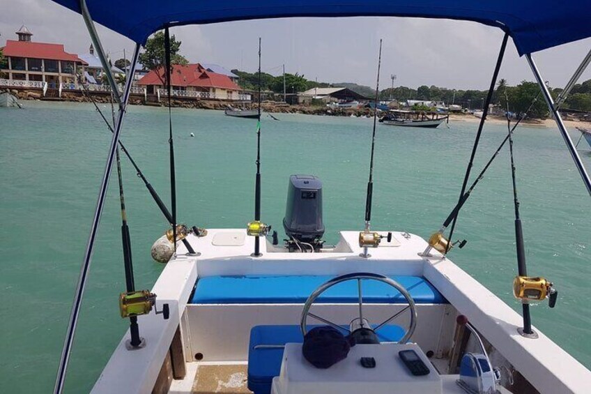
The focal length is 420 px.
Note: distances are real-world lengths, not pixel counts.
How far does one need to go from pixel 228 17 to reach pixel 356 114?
6778 centimetres

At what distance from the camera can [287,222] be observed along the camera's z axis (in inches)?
158

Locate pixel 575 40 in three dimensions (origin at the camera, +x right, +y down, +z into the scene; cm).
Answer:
(141, -79, 214)

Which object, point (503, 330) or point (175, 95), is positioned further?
point (175, 95)

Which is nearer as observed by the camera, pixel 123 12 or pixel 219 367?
pixel 123 12

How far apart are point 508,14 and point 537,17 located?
136mm

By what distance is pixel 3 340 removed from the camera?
436cm

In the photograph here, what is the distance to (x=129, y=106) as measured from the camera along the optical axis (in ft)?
171

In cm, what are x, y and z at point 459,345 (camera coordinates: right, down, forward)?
(104, 94, 268)

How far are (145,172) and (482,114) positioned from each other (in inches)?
485

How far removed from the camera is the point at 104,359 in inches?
162

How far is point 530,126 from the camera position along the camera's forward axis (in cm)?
6366

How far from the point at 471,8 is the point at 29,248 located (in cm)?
719

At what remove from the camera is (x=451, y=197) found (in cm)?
1224

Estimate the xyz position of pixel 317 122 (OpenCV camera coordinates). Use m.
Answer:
(2.53, -8.60, 48.81)

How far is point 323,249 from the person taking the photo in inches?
157

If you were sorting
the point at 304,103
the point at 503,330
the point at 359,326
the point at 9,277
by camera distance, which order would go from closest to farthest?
the point at 359,326 < the point at 503,330 < the point at 9,277 < the point at 304,103

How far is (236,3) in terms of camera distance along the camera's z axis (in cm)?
206

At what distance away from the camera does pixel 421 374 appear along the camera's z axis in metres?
1.34

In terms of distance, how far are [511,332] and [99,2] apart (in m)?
2.49

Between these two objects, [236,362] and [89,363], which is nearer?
[236,362]

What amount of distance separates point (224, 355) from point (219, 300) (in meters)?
0.39

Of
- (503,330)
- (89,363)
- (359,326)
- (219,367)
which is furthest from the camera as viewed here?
(89,363)
